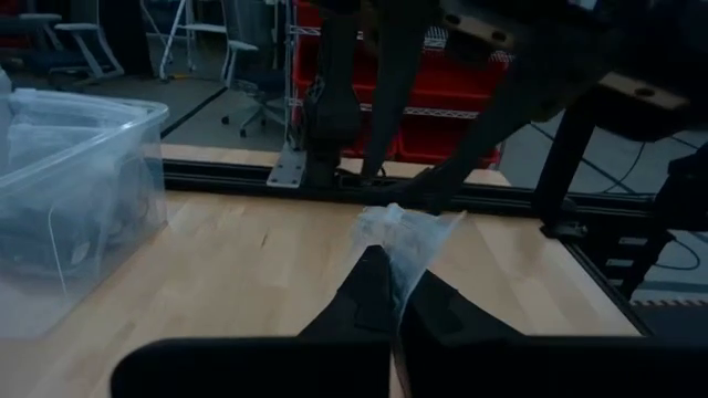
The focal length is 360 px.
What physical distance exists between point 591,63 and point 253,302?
0.339 metres

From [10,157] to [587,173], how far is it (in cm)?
344.6

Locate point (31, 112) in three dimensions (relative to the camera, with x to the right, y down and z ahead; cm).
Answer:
(-36.6, -10.1, 39.9)

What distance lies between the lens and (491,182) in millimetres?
661

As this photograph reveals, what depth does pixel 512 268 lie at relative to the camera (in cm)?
45.4

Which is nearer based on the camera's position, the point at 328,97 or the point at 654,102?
the point at 654,102

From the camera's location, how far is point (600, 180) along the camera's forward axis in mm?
2820

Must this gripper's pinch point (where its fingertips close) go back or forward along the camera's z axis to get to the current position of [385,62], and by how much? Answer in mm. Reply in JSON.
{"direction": "forward", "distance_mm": 30}

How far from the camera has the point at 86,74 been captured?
2670mm

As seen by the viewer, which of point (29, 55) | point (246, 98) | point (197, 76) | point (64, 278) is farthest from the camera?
point (197, 76)

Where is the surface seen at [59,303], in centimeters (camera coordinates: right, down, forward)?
(-27.8, 9.5, 33.1)

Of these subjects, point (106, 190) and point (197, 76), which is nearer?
point (106, 190)

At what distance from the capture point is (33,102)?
400 mm

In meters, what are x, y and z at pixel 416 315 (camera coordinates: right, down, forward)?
(0.012, 0.022, 0.070)

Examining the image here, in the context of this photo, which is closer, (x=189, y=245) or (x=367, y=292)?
(x=367, y=292)

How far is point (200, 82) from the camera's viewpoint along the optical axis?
14.251ft

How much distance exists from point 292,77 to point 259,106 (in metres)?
1.614

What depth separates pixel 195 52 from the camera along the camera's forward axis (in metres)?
4.517

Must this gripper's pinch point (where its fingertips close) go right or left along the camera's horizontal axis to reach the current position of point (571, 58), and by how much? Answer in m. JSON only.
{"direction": "right", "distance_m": 0.065}

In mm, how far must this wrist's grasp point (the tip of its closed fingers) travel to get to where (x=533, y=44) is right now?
94

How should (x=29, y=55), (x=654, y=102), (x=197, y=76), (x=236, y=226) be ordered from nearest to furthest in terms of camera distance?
(x=654, y=102) < (x=236, y=226) < (x=29, y=55) < (x=197, y=76)

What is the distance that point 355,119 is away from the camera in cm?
49.7

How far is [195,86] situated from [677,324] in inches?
181.07

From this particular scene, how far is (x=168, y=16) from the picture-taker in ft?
14.095

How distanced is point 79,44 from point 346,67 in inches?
121.02

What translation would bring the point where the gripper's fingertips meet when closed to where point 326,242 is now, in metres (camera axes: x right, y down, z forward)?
(-0.048, 0.034, 0.355)

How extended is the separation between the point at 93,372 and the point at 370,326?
0.328m
